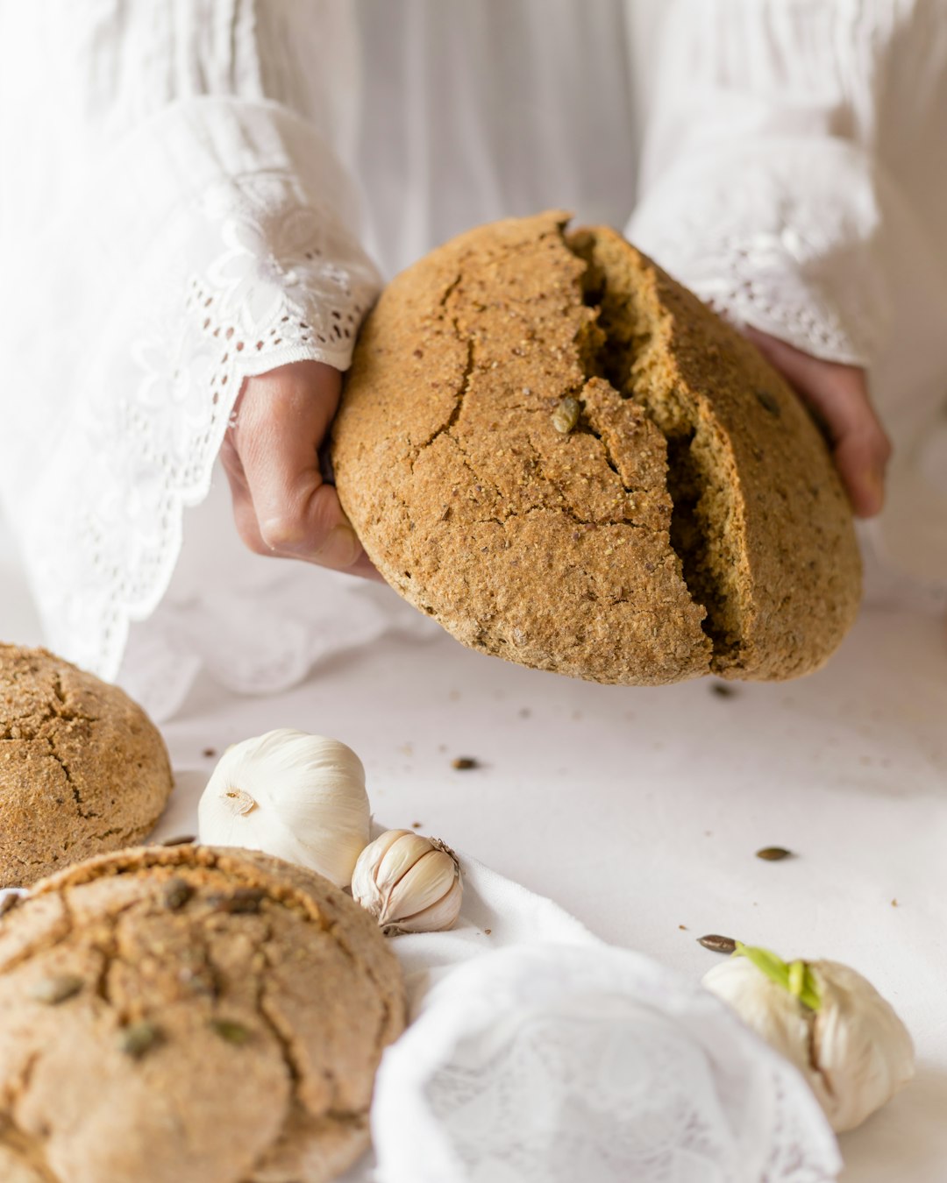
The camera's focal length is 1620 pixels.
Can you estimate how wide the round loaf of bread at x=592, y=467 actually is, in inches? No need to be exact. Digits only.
8
